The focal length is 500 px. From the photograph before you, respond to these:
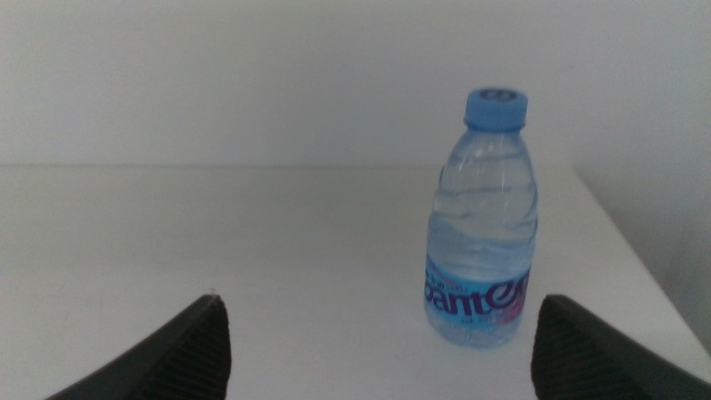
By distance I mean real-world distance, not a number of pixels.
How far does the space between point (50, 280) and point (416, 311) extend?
289mm

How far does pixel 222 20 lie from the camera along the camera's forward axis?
0.509 m

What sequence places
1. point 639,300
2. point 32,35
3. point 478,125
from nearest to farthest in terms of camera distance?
point 478,125, point 639,300, point 32,35

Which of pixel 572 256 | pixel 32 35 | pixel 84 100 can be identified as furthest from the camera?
pixel 84 100

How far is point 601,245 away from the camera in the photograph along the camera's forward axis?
0.445 metres

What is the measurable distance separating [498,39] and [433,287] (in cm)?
29.6

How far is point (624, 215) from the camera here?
601mm

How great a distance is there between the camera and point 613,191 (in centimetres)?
58.7

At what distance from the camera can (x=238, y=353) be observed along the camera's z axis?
0.335 metres

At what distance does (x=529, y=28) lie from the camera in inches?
19.63

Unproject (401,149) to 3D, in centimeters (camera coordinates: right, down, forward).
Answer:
(5.2, -5.8, 57.3)

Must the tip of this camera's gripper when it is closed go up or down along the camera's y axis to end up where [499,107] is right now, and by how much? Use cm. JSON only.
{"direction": "up", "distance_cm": 7.9}

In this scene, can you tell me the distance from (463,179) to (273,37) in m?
0.312

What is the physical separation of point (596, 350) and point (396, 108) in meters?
0.474

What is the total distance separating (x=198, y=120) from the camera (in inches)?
22.37

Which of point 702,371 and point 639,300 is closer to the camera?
point 702,371

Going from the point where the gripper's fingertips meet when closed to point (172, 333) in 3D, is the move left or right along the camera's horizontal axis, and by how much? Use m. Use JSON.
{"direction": "left", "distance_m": 0.041}

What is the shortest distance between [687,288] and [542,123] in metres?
0.262

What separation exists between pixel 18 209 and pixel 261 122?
25.4 cm

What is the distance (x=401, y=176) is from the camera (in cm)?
56.8

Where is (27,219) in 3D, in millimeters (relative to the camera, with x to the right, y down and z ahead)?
(-313, 18, 481)

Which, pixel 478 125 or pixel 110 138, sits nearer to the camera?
pixel 478 125

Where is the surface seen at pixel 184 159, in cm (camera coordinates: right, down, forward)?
(-20.1, -4.8, 59.5)

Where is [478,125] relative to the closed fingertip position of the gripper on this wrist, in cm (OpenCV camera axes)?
(5.8, -7.2, 14.9)

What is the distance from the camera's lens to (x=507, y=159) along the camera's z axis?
27.6 cm

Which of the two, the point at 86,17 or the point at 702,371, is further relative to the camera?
the point at 86,17

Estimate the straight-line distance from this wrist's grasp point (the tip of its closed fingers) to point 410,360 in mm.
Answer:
226
